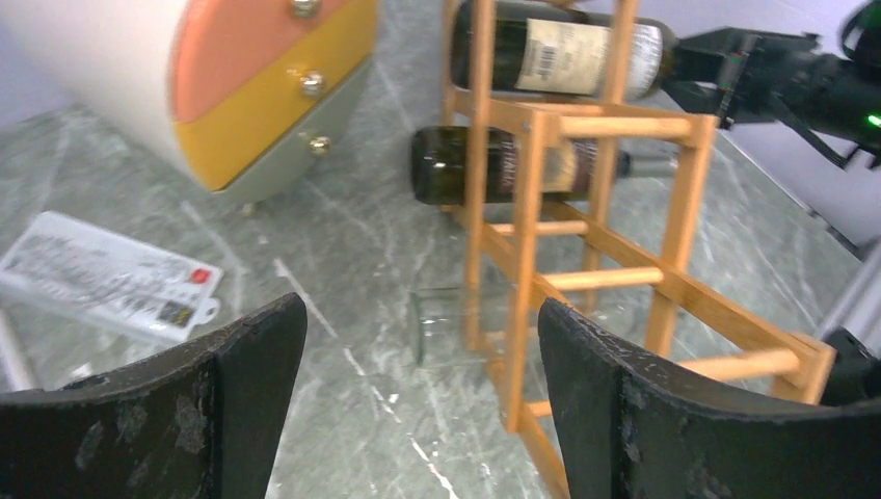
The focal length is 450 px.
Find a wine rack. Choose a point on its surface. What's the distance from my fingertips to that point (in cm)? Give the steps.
Where the fingertips would meet: at (420, 305), depth ~ 14.9 cm
Wine rack: at (788, 356), depth ~ 22.8 cm
Ahead = object depth - fingertip depth = 22.8 - 14.9 = 7.9 cm
Right of the fingertips ~ 18.6 cm
Down from the fingertips ~ 3.6 cm
Distance = sqrt(ahead**2 + right**2 + down**2) = sqrt(7.9**2 + 18.6**2 + 3.6**2) = 20.5 cm
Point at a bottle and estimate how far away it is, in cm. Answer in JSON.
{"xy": [552, 38], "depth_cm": 37.7}
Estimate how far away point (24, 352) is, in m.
0.36
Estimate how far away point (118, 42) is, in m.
0.27
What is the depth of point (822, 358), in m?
0.23
